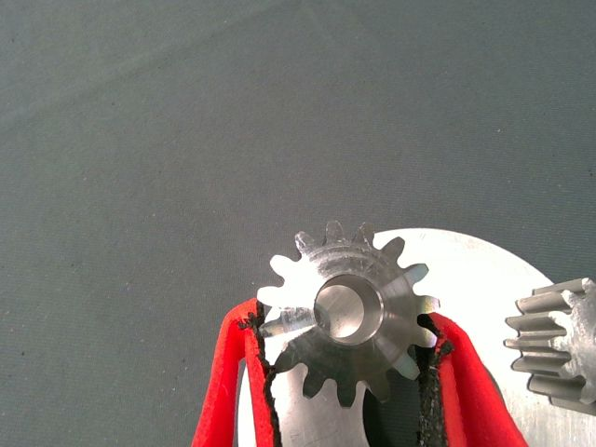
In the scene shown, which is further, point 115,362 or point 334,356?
point 115,362

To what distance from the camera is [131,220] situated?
151mm

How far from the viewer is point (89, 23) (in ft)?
0.62

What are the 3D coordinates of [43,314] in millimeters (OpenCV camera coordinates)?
(-101, 34, 139)

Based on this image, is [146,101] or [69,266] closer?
[69,266]

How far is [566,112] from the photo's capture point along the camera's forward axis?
177 millimetres

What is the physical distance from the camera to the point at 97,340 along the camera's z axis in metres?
0.14

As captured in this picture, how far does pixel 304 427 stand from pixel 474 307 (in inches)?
2.92

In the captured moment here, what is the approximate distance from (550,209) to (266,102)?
13.8 cm

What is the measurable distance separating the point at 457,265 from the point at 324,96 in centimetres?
9.9

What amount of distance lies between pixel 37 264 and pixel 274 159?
0.349 ft

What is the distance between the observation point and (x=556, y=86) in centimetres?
18.2

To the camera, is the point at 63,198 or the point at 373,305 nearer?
the point at 373,305

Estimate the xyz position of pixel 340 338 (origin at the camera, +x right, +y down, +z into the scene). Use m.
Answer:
(0.008, 0.024, 0.078)

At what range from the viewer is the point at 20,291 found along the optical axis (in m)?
0.14

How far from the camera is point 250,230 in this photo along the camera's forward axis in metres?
0.15

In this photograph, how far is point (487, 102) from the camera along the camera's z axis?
0.18 metres
